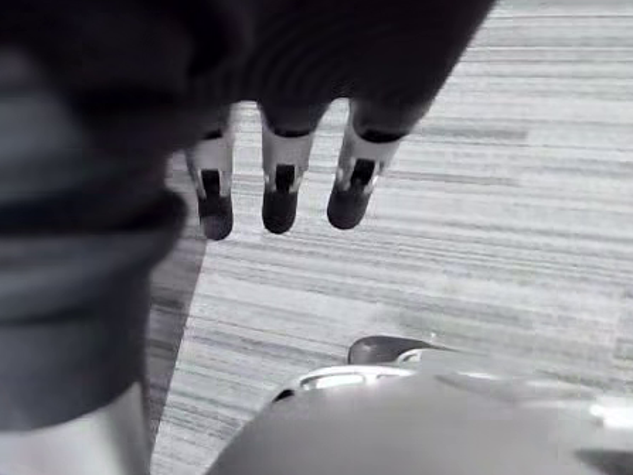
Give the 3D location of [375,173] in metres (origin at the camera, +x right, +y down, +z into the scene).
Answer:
(0.020, -0.022, 0.158)

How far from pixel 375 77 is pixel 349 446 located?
0.085 metres

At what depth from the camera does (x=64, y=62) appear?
43mm

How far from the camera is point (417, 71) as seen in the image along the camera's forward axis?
86mm

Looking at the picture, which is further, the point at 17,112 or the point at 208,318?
the point at 208,318

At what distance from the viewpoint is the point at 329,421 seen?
0.116 m

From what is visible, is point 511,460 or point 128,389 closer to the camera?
point 128,389

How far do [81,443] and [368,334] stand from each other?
0.548 m

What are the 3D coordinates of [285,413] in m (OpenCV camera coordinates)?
(-0.009, 0.051, 0.120)

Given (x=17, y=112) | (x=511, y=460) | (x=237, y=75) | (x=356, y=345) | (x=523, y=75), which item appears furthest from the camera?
(x=523, y=75)

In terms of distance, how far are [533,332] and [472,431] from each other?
1.631 feet

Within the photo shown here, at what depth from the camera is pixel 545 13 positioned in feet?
2.280

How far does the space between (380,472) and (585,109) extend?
0.670 metres

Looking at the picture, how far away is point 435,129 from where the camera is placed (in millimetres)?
668

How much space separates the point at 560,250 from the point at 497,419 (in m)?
0.533

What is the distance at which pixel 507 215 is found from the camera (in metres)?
0.609

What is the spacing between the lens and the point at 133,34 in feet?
0.151

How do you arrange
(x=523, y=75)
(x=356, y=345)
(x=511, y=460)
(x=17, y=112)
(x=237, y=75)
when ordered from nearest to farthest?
1. (x=17, y=112)
2. (x=237, y=75)
3. (x=511, y=460)
4. (x=356, y=345)
5. (x=523, y=75)

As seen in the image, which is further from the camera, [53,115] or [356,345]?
[356,345]

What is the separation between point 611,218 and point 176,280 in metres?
0.592

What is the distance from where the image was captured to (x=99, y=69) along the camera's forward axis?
45mm

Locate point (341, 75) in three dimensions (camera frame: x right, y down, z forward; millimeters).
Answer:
(4, -28, 80)

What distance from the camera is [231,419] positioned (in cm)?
58.2
